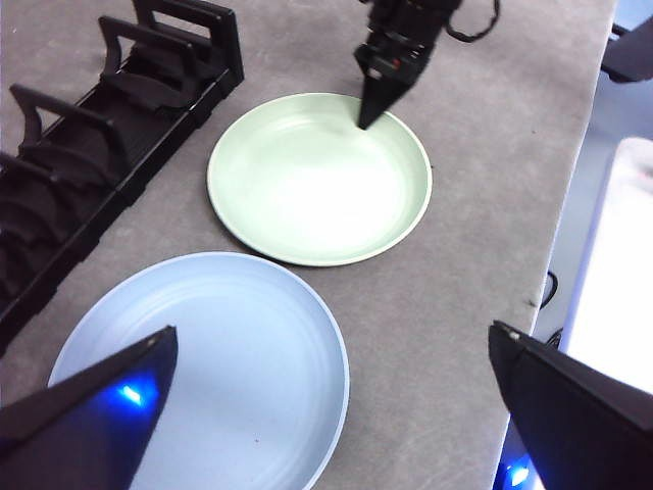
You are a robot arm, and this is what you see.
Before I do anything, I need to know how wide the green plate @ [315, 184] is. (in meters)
0.20
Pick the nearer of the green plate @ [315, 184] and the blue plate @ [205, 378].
blue plate
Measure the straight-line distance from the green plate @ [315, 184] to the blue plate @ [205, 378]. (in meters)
0.20
